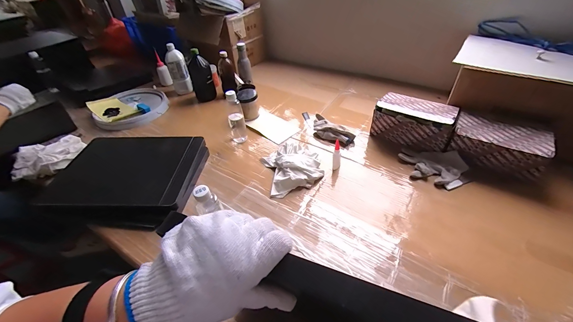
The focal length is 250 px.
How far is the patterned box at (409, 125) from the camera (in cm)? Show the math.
Opposite edges: (373, 112), (454, 130)
Real size ≈ 28.6 cm
Size in pixels = √((454 - 373)² + (130 - 112)²) = 83 px
Depth = focal length · real size / size in pixels = 250 · 28.6 / 83 = 86.1 cm
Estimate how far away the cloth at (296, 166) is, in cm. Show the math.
Opposite edges: (270, 191), (324, 172)
Real size ≈ 18.3 cm
Size in pixels = √((324 - 270)² + (191 - 172)²) = 57 px
Depth = focal length · real size / size in pixels = 250 · 18.3 / 57 = 80.3 cm
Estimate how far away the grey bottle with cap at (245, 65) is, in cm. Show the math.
Opposite edges: (241, 41), (246, 83)
Real size ≈ 20.4 cm
Size in pixels = √((246 - 241)² + (83 - 41)²) = 42 px
Depth = focal length · real size / size in pixels = 250 · 20.4 / 42 = 121.4 cm
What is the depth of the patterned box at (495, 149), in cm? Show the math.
Opposite edges: (455, 124), (555, 156)
Real size ≈ 32.1 cm
Size in pixels = √((555 - 455)² + (156 - 124)²) = 105 px
Depth = focal length · real size / size in pixels = 250 · 32.1 / 105 = 76.4 cm
